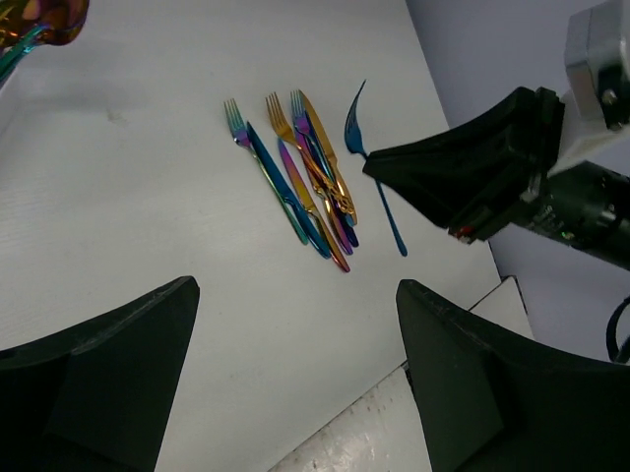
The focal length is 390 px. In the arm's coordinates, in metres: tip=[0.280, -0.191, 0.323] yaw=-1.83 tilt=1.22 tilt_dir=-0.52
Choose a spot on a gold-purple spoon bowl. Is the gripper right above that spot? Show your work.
Gold-purple spoon bowl: at (41, 21)
Going straight down, the gripper lands at: (132, 317)
Offset right in the picture ≈ -0.111 m
Offset up in the picture ≈ 0.208 m
Picture right, in the arm's axes = (cos(yaw), sin(yaw)) = (cos(-1.83), sin(-1.83)) = (-0.256, -0.967)
Picture up, in the arm's axes = (-sin(yaw), cos(yaw)) = (0.967, -0.256)
Move = offset right × picture right + offset up × picture up = -0.111 × (-0.256, -0.967) + 0.208 × (0.967, -0.256) = (0.230, 0.054) m
Goal = tip + move = (0.280, -0.191) + (0.230, 0.054) = (0.510, -0.137) m
Length of the move = √(0.230² + 0.054²) = 0.236 m
Lined up (within 0.02 m)? 0.236 ≥ 0.02, so no
